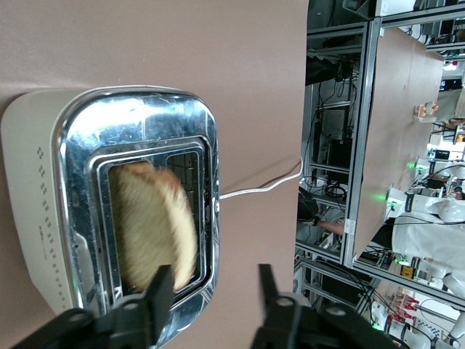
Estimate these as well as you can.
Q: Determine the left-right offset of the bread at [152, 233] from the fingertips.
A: left: 5.0 centimeters
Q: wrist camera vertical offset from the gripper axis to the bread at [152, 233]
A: up: 1.1 centimeters
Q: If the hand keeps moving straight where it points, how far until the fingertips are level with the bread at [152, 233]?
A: 5.0 centimeters
